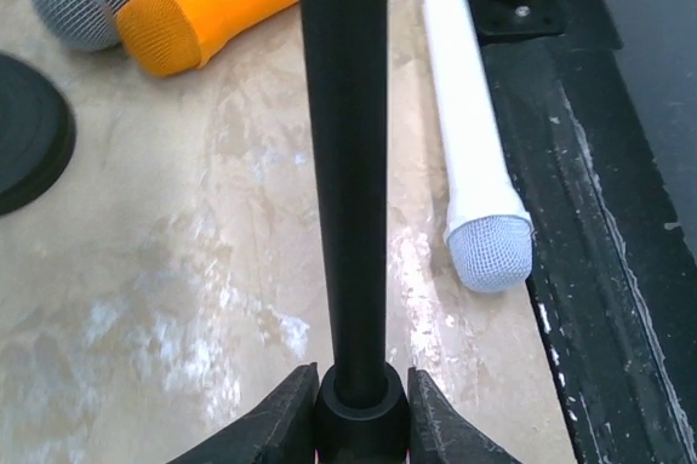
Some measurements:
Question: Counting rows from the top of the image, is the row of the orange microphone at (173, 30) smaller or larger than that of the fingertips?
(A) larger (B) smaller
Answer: B

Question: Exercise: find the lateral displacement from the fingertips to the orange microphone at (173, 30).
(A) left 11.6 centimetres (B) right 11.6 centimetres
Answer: A

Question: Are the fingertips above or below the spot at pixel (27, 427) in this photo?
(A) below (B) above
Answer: B

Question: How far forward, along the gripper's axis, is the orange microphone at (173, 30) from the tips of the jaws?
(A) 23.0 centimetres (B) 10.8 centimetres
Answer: A

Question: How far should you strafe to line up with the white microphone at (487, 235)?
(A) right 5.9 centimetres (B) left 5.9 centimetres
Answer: A

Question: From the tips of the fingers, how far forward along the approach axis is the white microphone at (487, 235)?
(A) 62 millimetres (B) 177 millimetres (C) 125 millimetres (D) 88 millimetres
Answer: C

